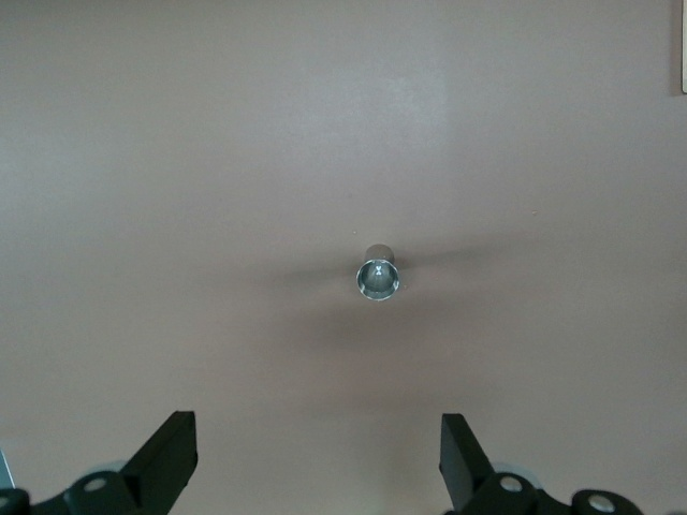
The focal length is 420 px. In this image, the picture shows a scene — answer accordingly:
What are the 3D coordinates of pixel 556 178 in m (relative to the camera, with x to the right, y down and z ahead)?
(0.271, -0.108, 0.535)

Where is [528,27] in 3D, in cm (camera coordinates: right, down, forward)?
(21.9, -28.3, 49.7)

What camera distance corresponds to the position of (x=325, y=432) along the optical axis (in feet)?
2.133

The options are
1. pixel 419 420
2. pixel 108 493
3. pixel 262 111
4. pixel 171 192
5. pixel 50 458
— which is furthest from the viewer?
pixel 50 458

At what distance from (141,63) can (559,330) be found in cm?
67.4

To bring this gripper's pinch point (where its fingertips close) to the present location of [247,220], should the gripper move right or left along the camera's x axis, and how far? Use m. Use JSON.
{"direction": "left", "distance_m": 0.129}

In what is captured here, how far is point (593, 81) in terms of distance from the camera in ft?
1.659

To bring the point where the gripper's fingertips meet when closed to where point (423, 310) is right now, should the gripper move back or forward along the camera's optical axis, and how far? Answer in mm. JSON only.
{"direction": "forward", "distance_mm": 427}

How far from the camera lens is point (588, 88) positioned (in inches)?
19.99

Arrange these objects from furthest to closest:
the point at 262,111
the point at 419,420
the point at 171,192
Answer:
the point at 419,420
the point at 171,192
the point at 262,111

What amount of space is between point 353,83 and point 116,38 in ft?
1.031

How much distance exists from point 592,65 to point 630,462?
571 mm

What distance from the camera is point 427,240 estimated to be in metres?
0.567

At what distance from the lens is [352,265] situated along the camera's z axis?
0.583 m

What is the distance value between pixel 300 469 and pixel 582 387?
451 millimetres

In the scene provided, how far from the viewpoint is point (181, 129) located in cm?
55.6

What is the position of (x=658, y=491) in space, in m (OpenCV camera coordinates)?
(0.474, 0.350, 0.630)

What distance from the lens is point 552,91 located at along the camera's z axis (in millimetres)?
512

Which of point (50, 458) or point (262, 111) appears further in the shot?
point (50, 458)

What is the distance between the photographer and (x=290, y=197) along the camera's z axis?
567mm

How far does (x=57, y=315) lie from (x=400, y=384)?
1.763 ft

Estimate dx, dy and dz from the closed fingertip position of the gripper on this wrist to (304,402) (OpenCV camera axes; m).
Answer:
(-0.056, 0.155, 0.476)

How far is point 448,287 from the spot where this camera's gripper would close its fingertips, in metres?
0.444

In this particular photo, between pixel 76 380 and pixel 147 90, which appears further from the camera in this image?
pixel 76 380

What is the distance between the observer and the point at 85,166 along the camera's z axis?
57.8 cm

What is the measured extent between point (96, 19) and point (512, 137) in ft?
1.825

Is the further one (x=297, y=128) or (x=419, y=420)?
(x=419, y=420)
